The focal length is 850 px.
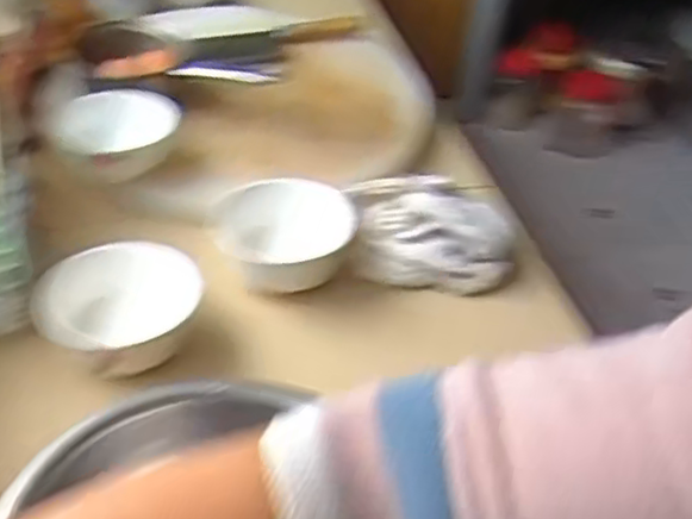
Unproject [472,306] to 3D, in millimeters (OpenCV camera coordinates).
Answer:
(122, 45, 833)

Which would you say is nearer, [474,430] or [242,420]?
[474,430]

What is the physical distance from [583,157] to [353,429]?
87.77 inches

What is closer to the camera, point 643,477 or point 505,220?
point 643,477

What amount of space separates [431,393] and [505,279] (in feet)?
1.928

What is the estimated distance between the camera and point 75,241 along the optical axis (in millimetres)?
902

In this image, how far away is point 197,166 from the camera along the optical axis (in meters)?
0.946

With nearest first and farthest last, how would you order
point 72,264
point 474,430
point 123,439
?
point 474,430, point 123,439, point 72,264

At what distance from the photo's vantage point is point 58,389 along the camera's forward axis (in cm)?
67.9

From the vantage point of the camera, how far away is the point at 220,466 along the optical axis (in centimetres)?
24.3

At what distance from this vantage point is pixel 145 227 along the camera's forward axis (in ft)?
2.893

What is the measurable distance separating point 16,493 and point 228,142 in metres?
0.492

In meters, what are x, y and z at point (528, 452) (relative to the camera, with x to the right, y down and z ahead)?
(0.047, 0.050, 0.227)

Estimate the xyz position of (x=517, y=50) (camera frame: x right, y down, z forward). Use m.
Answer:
(0.457, -0.560, 2.282)

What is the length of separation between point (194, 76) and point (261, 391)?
0.436 meters

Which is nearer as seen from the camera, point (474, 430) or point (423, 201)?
point (474, 430)

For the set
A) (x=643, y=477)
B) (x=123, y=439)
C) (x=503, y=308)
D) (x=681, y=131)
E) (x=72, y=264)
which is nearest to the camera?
(x=643, y=477)

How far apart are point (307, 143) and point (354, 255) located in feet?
0.683

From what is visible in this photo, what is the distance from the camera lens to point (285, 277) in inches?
30.34

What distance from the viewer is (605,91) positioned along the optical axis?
2.367m

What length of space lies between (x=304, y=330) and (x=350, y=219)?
127mm

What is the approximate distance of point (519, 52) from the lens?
2.293 m

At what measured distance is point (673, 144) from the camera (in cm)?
241.4
